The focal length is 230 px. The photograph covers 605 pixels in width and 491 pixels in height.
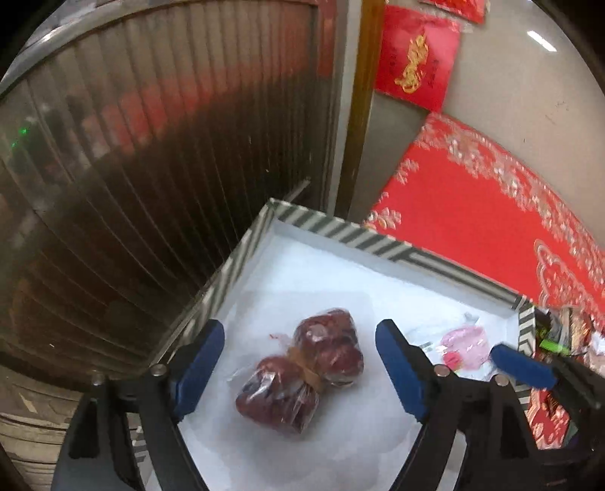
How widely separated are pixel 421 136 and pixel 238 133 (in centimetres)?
27.7

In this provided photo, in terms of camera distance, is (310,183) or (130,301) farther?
(310,183)

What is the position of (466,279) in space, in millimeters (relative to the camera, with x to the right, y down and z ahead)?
(116, 13, 130)

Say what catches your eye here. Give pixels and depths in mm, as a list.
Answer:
- striped-rim box (340,230): 147 mm
- ribbed metal shutter (151,150): 173 mm

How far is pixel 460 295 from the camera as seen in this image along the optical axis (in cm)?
14.1

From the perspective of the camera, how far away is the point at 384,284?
0.156m

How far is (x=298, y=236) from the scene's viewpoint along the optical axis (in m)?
0.163

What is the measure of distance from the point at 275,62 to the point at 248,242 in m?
0.284

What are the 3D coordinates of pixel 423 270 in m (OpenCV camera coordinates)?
(0.085, 0.007, 0.142)

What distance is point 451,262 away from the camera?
12.8 cm

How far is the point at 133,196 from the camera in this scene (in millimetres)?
180

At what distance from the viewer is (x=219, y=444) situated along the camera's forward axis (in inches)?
3.96

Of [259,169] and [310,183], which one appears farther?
[310,183]

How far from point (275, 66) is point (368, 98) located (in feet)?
1.074

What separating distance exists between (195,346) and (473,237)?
0.827ft

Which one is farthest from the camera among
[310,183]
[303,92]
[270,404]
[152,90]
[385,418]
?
[310,183]

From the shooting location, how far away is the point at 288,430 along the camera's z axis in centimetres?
9.0

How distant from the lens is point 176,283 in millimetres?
294
